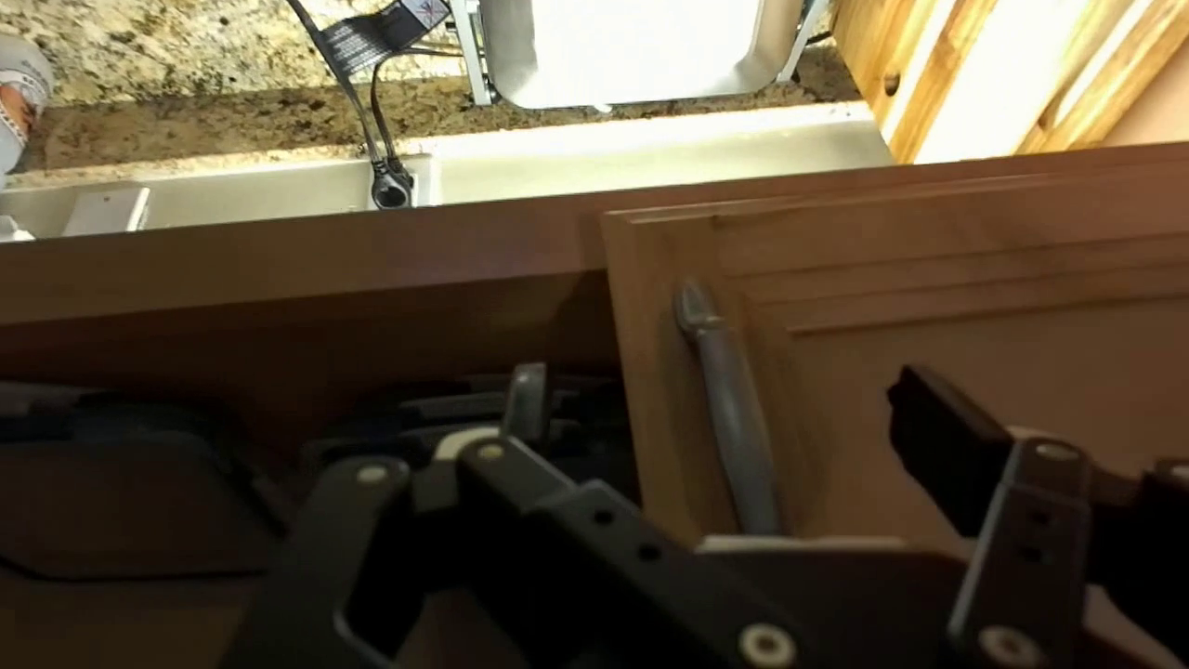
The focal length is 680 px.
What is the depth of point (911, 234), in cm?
24.1
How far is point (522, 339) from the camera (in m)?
0.294
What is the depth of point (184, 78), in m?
0.756
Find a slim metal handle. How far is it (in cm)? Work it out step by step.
Location: (732, 398)
Opposite edges: (710, 413), (758, 399)
Size in the image = √((758 − 710)² + (413 − 399)²) = 50 px
Actual size ≈ 1.4 cm
Depth = focal length × actual size / size in the image = 680 × 1.4 / 50 = 19.0 cm
